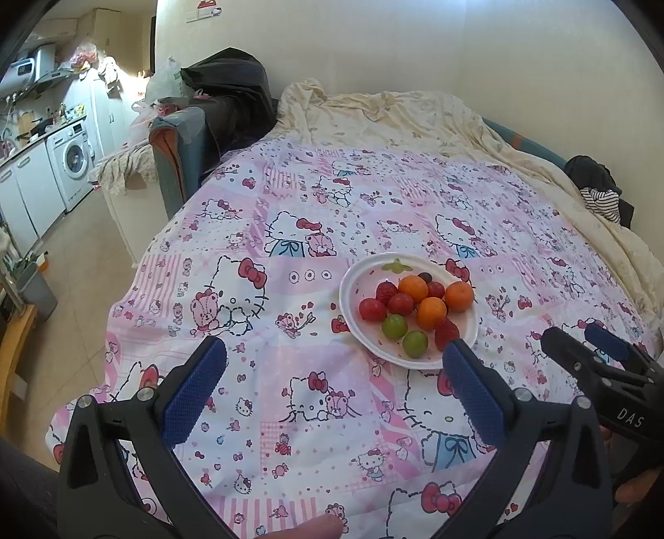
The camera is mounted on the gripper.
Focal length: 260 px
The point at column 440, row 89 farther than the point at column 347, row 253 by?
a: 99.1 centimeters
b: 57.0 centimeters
a
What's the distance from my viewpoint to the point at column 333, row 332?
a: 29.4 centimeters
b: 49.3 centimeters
a
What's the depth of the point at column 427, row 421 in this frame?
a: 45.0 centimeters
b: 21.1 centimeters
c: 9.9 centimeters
b
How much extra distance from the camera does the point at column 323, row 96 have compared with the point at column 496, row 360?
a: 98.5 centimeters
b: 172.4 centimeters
a
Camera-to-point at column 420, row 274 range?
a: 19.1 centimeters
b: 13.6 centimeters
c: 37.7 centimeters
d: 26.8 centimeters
c
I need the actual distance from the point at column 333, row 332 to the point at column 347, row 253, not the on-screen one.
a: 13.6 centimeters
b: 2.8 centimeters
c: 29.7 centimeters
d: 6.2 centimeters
a
